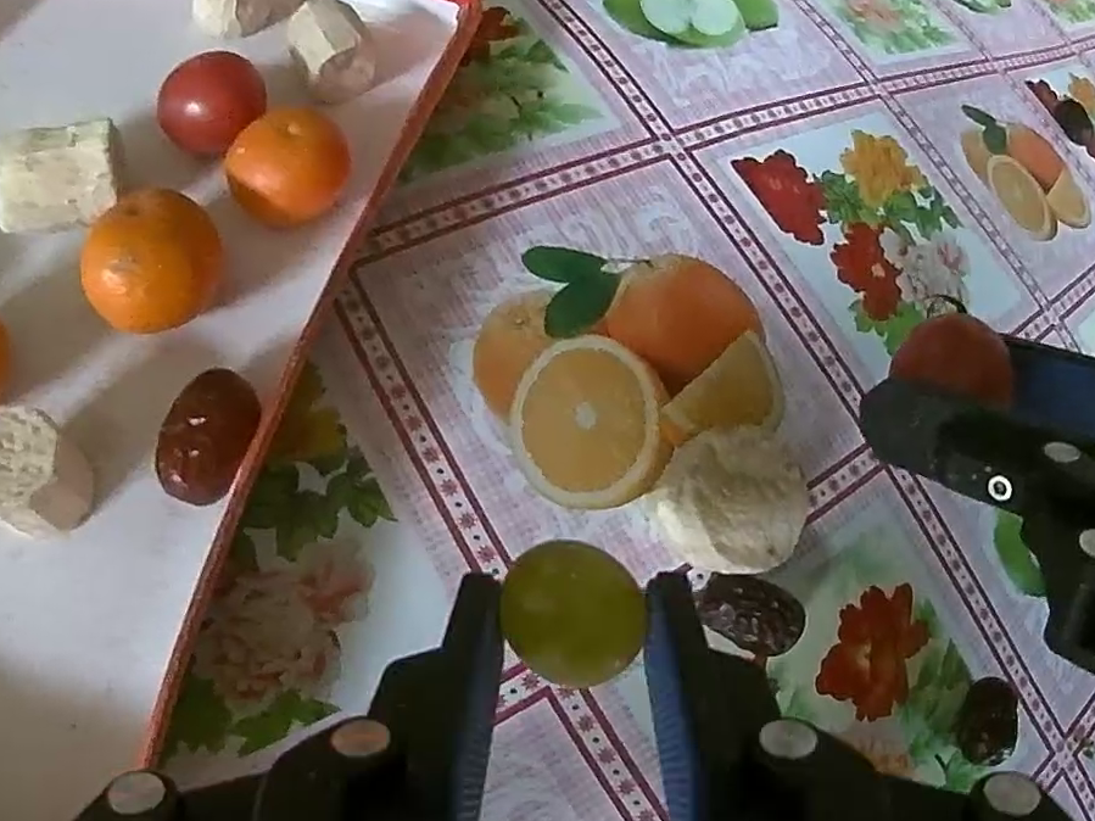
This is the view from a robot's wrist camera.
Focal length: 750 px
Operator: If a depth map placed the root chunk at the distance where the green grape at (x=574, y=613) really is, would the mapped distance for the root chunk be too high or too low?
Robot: too low
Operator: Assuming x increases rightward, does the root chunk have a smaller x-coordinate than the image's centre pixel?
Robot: no
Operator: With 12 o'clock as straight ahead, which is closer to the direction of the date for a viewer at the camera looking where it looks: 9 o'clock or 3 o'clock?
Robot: 3 o'clock
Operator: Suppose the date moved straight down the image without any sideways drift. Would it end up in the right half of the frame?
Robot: yes
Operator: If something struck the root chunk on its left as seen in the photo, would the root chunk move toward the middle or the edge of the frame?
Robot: the edge
